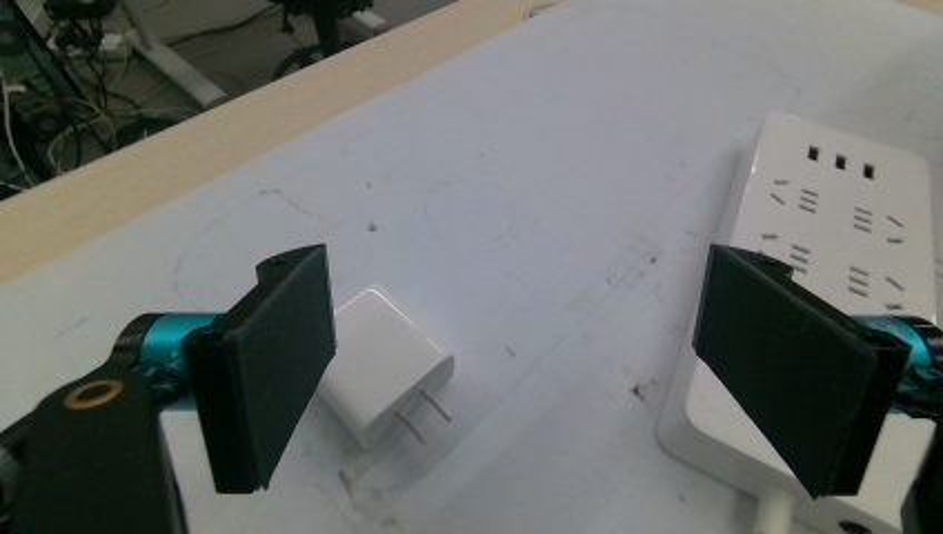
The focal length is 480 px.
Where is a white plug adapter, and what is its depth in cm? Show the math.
Position in the image: (388, 370)
Endpoints: (341, 417), (423, 336)
Span in pixels = √((423 - 341)² + (417 - 336)²) = 115 px
Actual span ≈ 4.3 cm
Depth = focal length × actual span / span in pixels = 480 × 4.3 / 115 = 17.9 cm
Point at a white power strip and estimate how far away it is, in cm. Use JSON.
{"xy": [830, 192], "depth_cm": 24.6}
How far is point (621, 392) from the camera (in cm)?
21.0
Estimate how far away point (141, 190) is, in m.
0.281
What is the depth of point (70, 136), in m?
1.186
